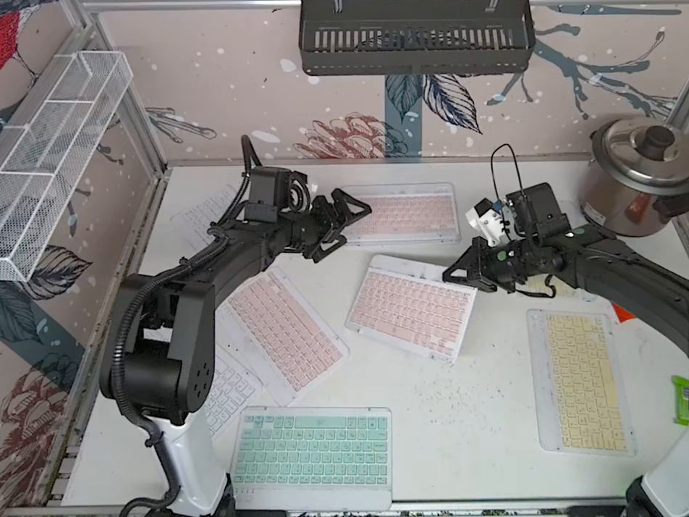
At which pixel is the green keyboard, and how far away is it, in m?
(288, 458), 0.821 m
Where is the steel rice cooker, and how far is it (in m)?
(640, 174), 0.954 m
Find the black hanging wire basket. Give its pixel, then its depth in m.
(490, 39), 0.952 m
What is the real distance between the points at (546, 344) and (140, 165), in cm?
97.6
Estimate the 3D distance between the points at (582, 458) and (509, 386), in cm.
15.0
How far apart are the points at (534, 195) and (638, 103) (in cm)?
59.9
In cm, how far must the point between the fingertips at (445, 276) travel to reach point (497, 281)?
10.3
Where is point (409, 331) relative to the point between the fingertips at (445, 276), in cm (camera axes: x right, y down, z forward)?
-6.0, 9.1, 0.4
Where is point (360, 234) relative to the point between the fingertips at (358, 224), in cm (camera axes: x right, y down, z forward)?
-0.2, 2.6, 14.2
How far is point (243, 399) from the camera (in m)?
0.880
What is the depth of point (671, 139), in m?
0.965
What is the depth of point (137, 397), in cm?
50.3
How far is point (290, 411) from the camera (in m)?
0.870
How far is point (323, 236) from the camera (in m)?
0.852
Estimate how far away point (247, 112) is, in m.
1.179
